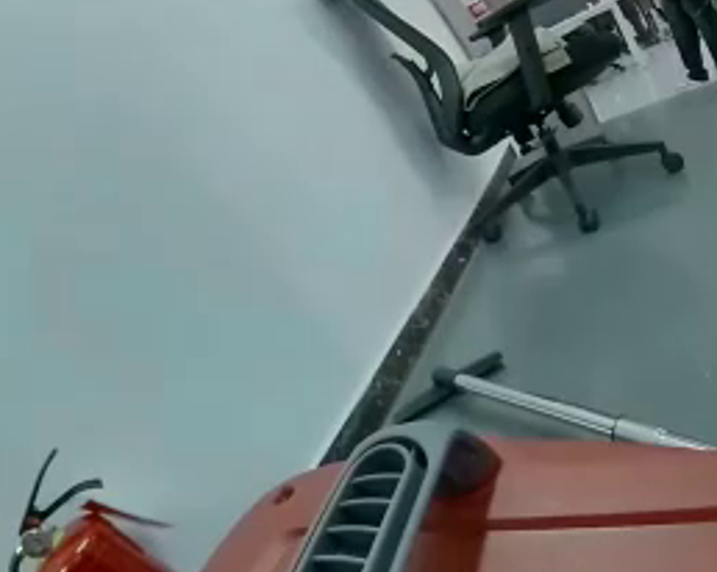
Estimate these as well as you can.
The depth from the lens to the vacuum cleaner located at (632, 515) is 9.5 cm.
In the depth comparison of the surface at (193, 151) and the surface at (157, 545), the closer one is the surface at (157, 545).
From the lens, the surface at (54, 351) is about 49.6 cm away.
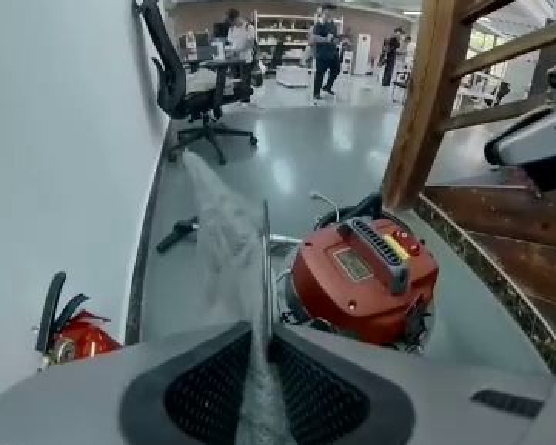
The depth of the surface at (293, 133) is 200.2 cm.
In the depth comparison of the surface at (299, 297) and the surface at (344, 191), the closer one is the surface at (299, 297).
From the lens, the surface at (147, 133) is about 116.0 cm away.
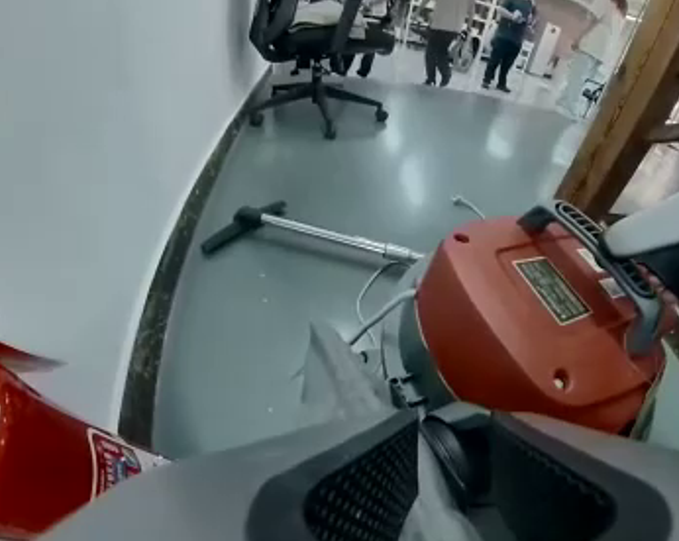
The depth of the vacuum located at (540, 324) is 14.7 cm.
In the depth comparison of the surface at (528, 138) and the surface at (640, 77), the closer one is the surface at (640, 77).
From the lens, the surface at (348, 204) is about 98.7 cm away.
